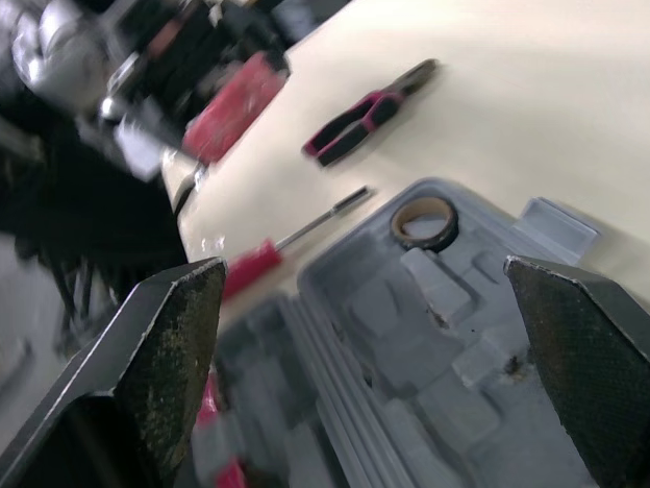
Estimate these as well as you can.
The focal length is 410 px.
Tell me how far into the scene the spot at (633, 395) sits, measured from the camera. (Unit: cm)
5.9 centimeters.
Is the spot at (117, 81) or the tape roll at (426, 220) the nearer one?
The spot at (117, 81).
Please determine whether the spot at (263, 347) is closer to the camera than the pliers at (370, 112).
Yes.
What's the distance to the spot at (122, 102) from the camera position, in cm?
22.3 centimeters.
